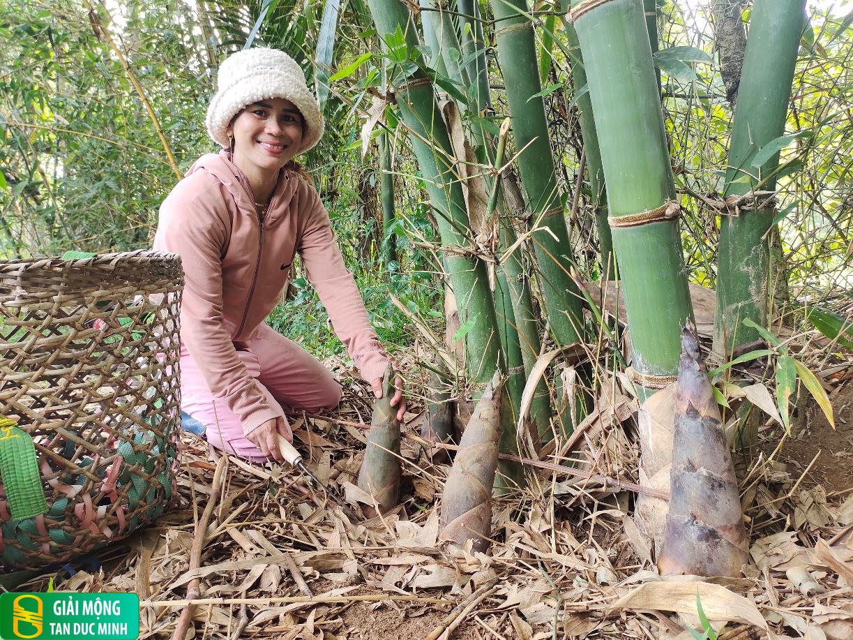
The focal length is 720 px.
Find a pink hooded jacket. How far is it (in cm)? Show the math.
Pixel: (253, 275)
Edges: (202, 157), (279, 413)
Size in the image = sqrt((279 - 202)^2 + (413 - 157)^2) = 267 px
Actual size: about 70.4 cm
Distance from the camera = focal length * actual size / size in the image = 720 * 70.4 / 267 = 189.8 cm
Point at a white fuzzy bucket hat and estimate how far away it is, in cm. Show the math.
Pixel: (261, 85)
Edges: (217, 85), (316, 99)
Size in the image = sqrt((316 - 217)^2 + (99 - 85)^2) = 100 px
Actual size: about 24.7 cm
Distance from the camera = focal length * actual size / size in the image = 720 * 24.7 / 100 = 177.8 cm
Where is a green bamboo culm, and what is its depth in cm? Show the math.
Pixel: (591, 156)
Edges: (565, 0), (612, 279)
Size in the image = sqrt((612 - 565)^2 + (279 - 0)^2) = 283 px
Actual size: about 64.1 cm
Distance from the camera = focal length * actual size / size in the image = 720 * 64.1 / 283 = 163.1 cm
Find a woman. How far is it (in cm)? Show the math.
Pixel: (256, 260)
Edges: (252, 49), (263, 458)
Size in the image = sqrt((263 - 252)^2 + (458 - 49)^2) = 409 px
Actual size: about 107.8 cm
Distance from the camera = focal length * actual size / size in the image = 720 * 107.8 / 409 = 189.8 cm
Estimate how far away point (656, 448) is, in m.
1.310
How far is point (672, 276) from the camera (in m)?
1.252
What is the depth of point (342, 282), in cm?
210.0
